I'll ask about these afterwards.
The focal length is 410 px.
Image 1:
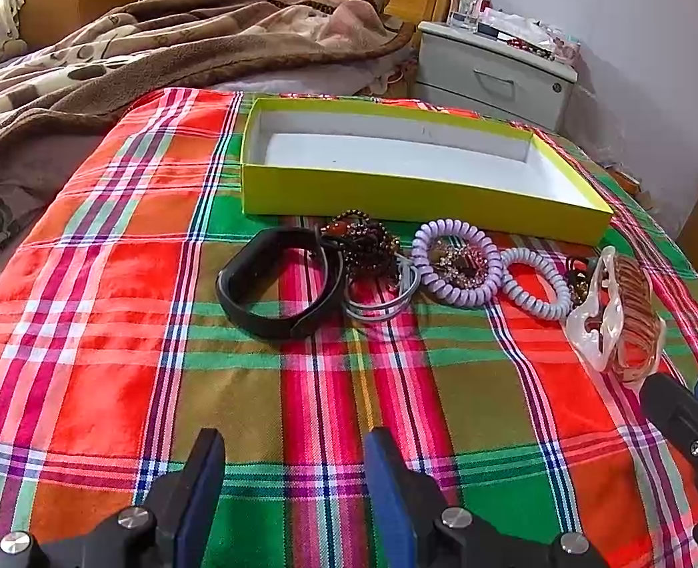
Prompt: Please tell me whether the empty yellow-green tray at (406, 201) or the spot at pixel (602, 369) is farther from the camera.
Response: empty yellow-green tray at (406, 201)

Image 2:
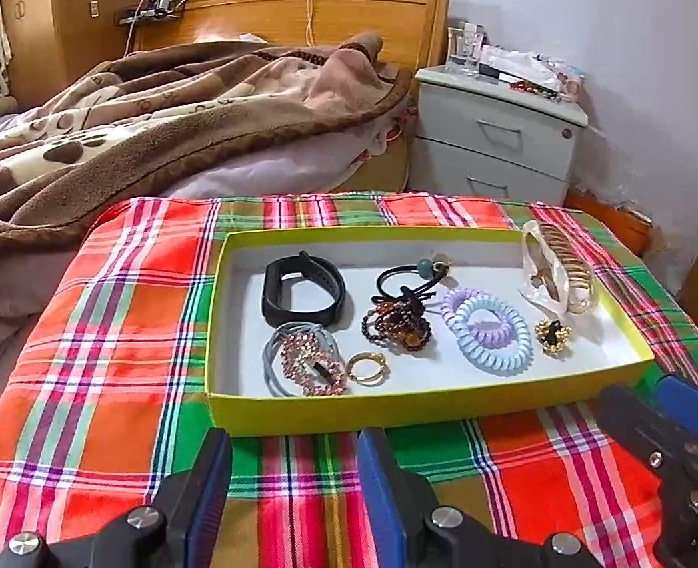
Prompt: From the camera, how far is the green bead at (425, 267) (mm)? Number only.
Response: 302

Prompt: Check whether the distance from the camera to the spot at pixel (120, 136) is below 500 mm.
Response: nope

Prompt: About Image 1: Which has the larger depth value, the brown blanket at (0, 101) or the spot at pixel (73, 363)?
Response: brown blanket at (0, 101)

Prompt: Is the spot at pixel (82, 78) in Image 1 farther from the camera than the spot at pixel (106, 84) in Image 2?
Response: nope

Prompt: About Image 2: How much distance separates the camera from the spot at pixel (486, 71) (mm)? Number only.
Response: 921

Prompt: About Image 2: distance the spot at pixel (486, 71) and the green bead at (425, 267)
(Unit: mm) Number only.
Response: 879

